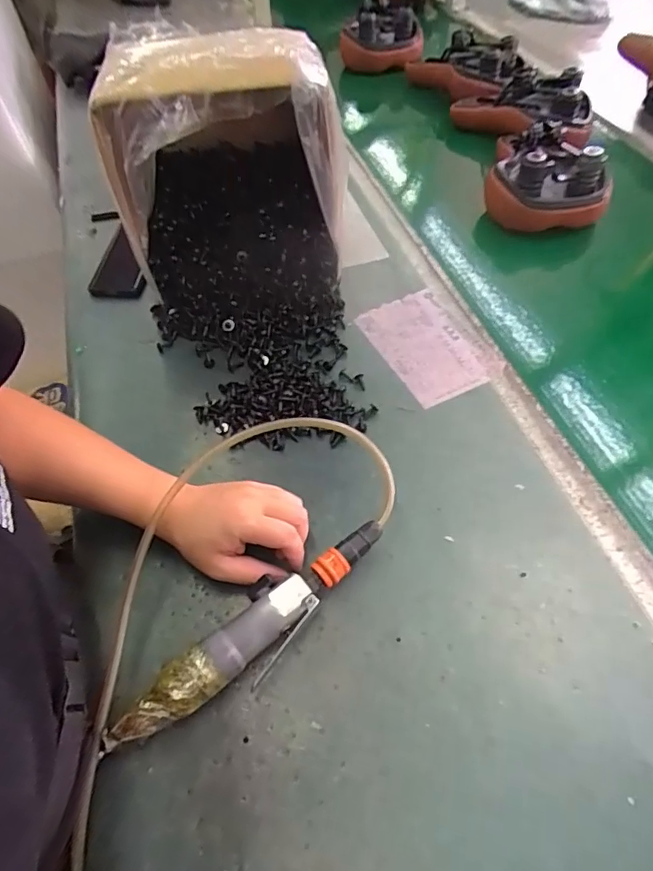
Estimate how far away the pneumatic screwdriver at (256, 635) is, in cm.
43.9
